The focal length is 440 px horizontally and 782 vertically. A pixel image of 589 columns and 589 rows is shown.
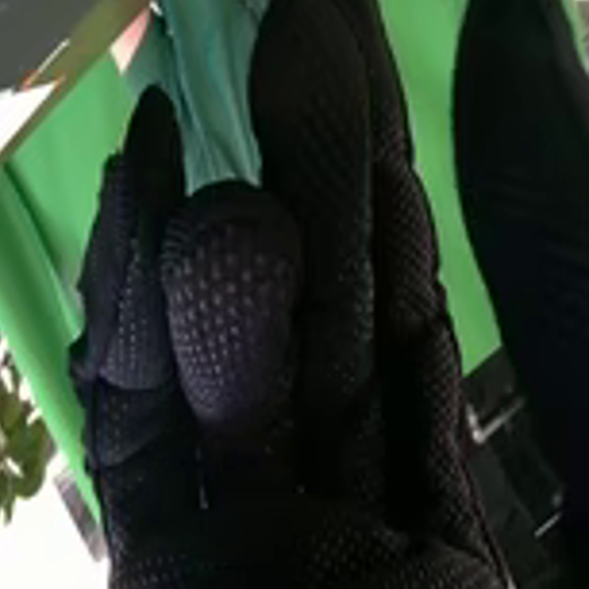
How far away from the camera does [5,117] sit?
31.6cm

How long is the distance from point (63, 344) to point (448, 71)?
1299 millimetres

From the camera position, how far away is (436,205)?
1.36 m

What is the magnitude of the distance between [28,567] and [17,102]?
3142mm

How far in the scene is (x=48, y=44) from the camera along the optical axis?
0.900 feet

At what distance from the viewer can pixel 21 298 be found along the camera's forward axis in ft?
4.45

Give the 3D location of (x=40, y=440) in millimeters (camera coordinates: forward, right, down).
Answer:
(2805, -1639, 530)

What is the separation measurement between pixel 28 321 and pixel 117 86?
514 millimetres

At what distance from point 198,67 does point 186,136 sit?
76mm

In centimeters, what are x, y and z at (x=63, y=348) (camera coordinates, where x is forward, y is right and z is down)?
(142.8, -75.9, 9.9)

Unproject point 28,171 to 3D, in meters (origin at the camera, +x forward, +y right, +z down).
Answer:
(1.314, -0.807, -0.211)

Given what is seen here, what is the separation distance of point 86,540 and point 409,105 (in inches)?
125.80

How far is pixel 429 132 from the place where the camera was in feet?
4.26

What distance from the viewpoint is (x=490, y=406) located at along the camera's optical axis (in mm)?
2665

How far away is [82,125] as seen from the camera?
1.29m

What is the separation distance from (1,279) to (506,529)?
2363 millimetres

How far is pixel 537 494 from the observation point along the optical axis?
94.63 inches

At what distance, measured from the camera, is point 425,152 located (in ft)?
4.32

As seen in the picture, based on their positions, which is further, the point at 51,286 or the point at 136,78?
the point at 51,286
